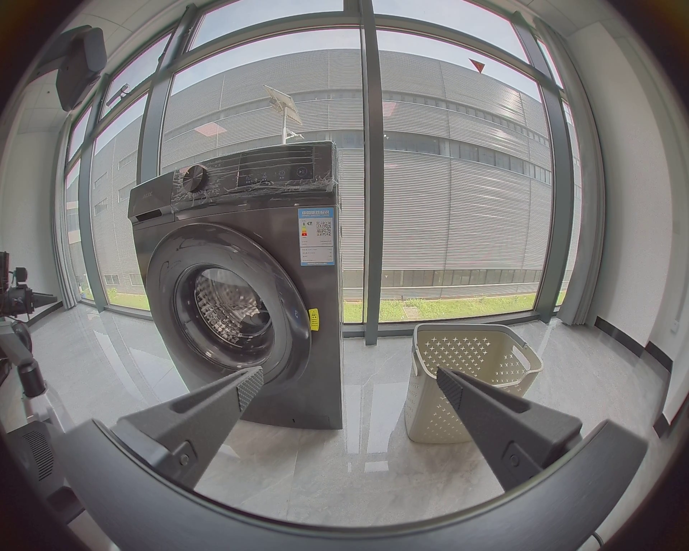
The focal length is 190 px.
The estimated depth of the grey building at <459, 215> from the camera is 0.90 m.
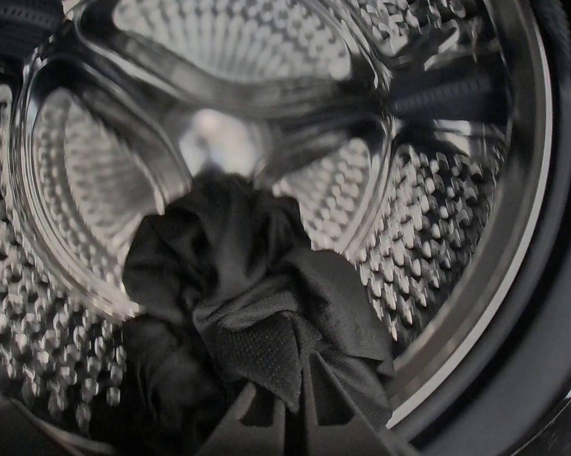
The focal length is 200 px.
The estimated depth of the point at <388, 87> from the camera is 0.24 m.
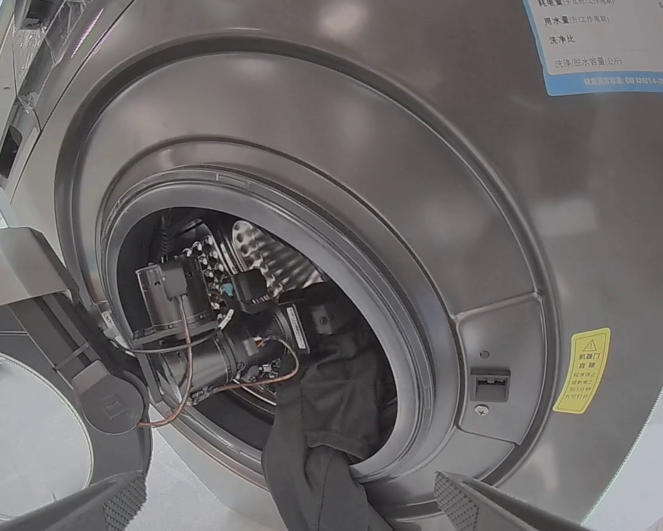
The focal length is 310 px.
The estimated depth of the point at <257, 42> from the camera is 0.12 m.
